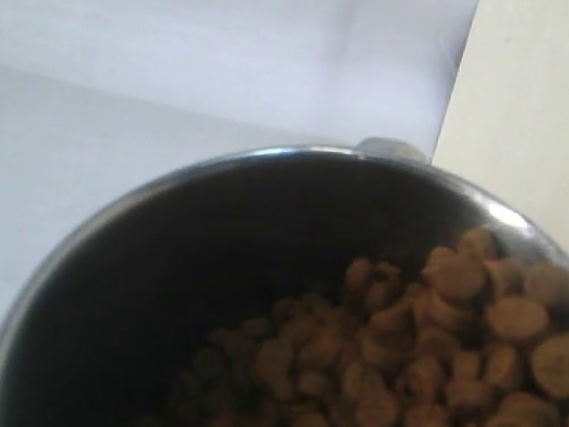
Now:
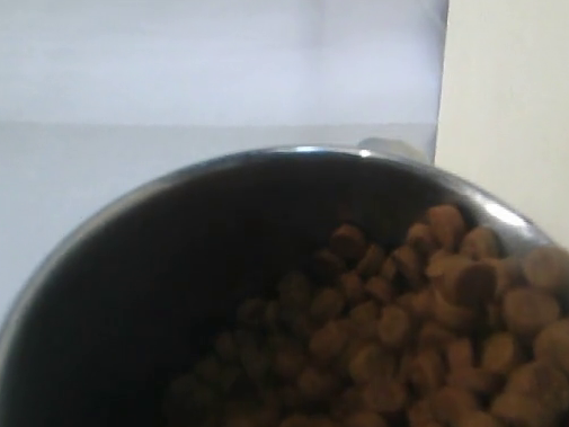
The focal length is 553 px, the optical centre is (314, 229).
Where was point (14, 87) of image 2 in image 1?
[44, 38]
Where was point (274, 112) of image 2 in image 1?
[286, 115]
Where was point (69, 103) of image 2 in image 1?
[94, 65]
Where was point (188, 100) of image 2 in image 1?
[208, 87]
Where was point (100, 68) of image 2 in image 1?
[131, 38]
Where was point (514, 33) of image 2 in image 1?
[521, 89]
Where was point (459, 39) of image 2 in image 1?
[468, 84]
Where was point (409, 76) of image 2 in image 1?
[416, 108]
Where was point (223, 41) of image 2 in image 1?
[253, 38]
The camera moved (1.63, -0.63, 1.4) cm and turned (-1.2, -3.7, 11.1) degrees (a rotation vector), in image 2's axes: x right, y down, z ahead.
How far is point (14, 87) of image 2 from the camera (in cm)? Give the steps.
Match in image 1: (44, 38)
Lens distortion: small
With the camera's turn undone = (44, 38) rotated by (1.2, 3.7, -11.1) degrees = (54, 82)
Parallax in x = 54 − 14 = 40 px
Pixels from centre = 54 − 314 = -260 px
Depth = (focal length × move right − pixels from centre × move ahead) ÷ parallax = (553 × 1.63 − (-260) × 1.4) ÷ 40 = (901.39 − (-364)) ÷ 40 = 1265.39 ÷ 40 = 31.6 cm
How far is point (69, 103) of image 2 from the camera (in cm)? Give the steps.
Match in image 1: (94, 65)
Lens distortion: small
With the camera's turn undone = (94, 65) rotated by (1.2, 3.7, -11.1) degrees = (105, 98)
Parallax in x = 105 − 69 = 36 px
Pixels from centre = 105 − 314 = -209 px
Depth = (focal length × move right − pixels from centre × move ahead) ÷ parallax = (553 × 1.63 − (-209) × 1.4) ÷ 36 = (901.39 − (-292.6)) ÷ 36 = 1193.99 ÷ 36 = 33.2 cm
